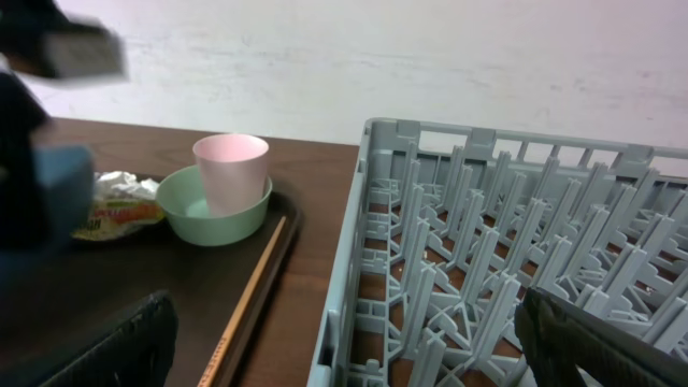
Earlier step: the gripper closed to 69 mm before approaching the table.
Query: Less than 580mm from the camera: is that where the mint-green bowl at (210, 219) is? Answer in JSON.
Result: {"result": true}
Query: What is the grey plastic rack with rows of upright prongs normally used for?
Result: Holding dishes while they drain and dry
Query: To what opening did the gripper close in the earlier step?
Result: 69 mm
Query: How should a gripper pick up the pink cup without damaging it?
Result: Grip it gently by its sides and lift it straight up.
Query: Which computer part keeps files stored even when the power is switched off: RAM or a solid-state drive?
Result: A solid-state drive
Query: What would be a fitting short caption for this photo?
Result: Dish rack beside a tray of tableware
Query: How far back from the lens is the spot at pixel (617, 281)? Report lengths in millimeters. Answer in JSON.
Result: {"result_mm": 280}
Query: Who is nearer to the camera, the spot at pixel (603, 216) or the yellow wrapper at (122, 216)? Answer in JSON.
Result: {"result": "spot at pixel (603, 216)"}
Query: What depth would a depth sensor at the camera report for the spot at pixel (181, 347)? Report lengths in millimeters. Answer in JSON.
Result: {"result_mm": 259}
